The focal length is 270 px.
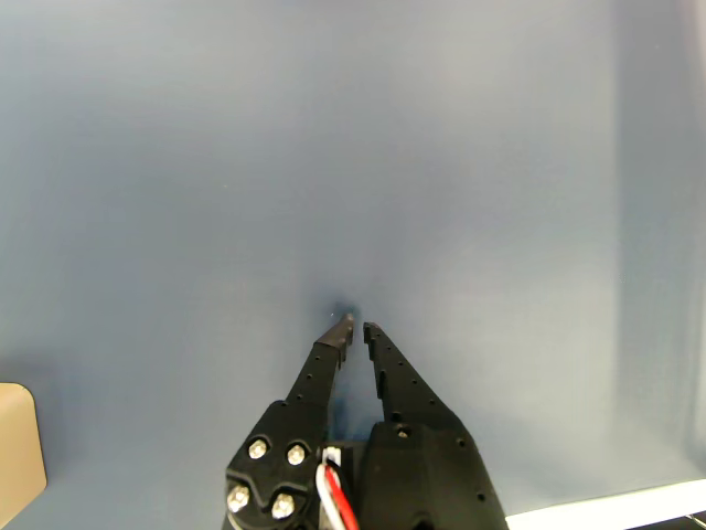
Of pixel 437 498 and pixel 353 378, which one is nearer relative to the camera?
pixel 437 498

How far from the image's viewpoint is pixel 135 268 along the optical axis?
0.151 metres

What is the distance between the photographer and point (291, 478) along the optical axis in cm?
6.9

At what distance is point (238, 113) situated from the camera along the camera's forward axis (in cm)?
14.7

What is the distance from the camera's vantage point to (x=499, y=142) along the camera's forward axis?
151 mm

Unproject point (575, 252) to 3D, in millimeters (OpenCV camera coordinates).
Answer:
(133, -7, 157)

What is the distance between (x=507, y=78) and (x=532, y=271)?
10.8cm

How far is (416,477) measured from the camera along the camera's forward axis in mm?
67

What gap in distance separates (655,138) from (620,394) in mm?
154

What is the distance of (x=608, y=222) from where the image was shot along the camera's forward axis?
15.6 centimetres

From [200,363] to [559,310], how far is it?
21.0 centimetres

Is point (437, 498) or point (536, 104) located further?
point (536, 104)

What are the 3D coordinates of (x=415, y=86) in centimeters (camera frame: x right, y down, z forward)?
(3.8, -9.7, 14.8)

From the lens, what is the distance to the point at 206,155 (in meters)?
0.148

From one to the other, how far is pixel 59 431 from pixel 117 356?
59 mm

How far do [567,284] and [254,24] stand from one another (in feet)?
0.742

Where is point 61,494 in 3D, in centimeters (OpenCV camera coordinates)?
(-17.2, 13.8, 15.8)

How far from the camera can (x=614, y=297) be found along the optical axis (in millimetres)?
159

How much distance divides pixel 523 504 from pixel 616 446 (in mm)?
68

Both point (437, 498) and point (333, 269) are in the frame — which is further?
point (333, 269)

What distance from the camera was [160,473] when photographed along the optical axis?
159 mm
